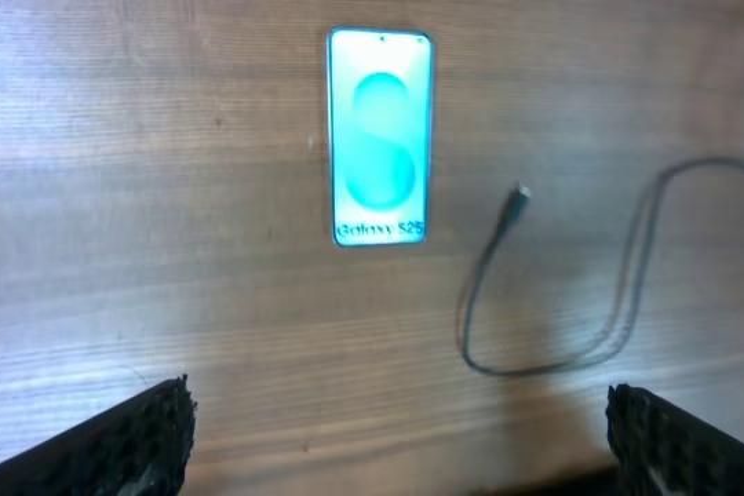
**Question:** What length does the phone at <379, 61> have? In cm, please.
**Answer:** 14.4

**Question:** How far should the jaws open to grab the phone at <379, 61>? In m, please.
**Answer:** 0.071

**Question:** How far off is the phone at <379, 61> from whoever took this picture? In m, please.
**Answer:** 0.295

